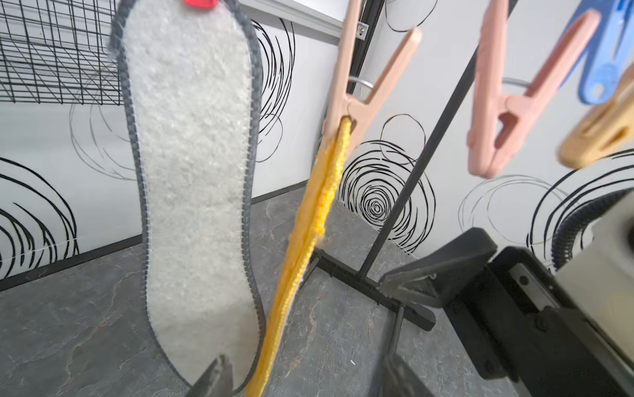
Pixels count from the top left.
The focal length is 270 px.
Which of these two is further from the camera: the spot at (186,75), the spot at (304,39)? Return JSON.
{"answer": "spot at (304,39)"}
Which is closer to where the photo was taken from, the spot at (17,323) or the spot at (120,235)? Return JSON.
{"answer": "spot at (17,323)"}
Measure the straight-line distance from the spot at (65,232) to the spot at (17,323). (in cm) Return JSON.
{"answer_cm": 13.9}
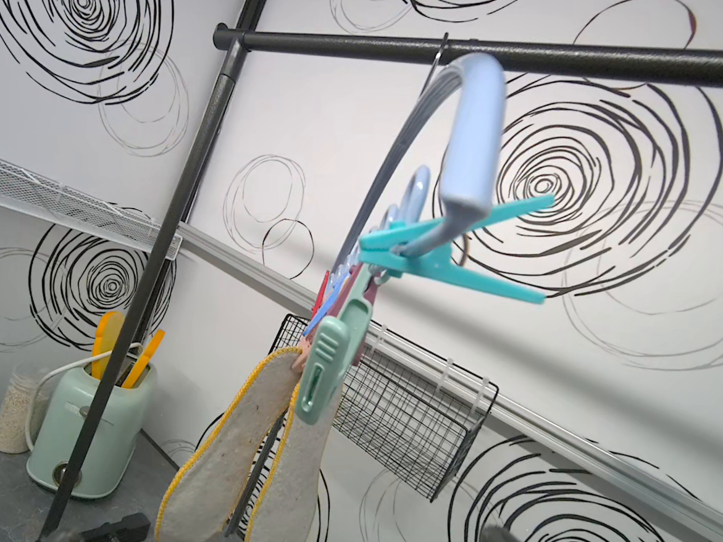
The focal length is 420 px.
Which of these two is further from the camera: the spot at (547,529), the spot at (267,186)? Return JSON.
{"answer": "spot at (267,186)"}
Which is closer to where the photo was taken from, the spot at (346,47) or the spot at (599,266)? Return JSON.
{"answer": "spot at (346,47)"}
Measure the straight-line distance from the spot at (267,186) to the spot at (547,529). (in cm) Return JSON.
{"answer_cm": 70.4}
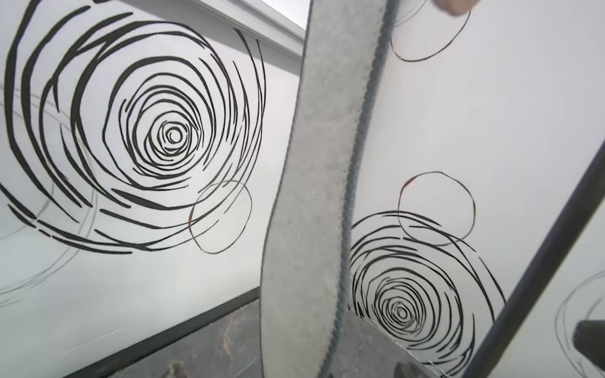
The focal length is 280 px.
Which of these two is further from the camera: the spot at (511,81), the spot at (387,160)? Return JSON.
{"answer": "spot at (387,160)"}
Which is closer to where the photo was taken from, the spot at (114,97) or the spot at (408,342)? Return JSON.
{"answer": "spot at (114,97)"}
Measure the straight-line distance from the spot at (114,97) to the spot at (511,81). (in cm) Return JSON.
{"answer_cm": 49.5}
